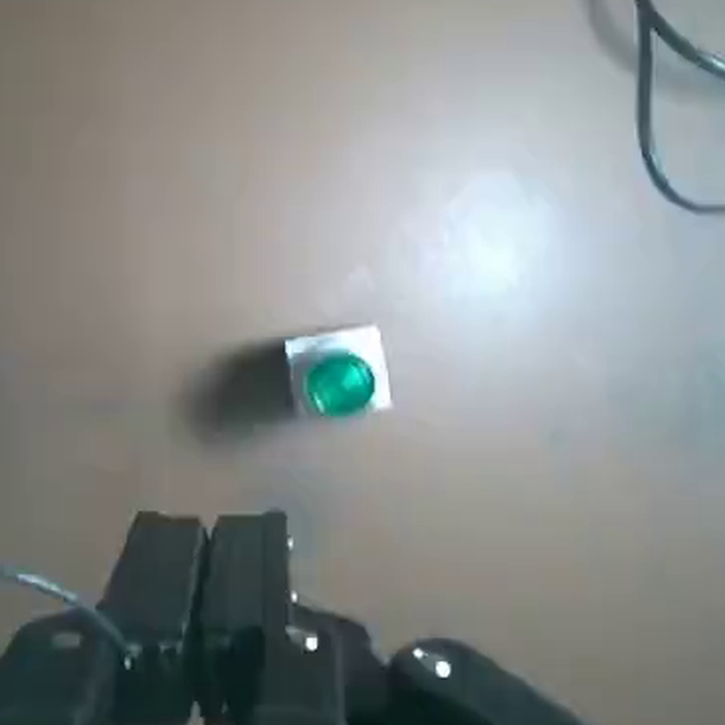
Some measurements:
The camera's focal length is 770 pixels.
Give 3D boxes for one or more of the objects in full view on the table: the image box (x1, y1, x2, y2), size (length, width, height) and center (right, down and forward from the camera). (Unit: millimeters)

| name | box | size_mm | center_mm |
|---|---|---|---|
| white box with green button | [285, 325, 392, 418] | [36, 31, 81] | [-11, 2, 301] |

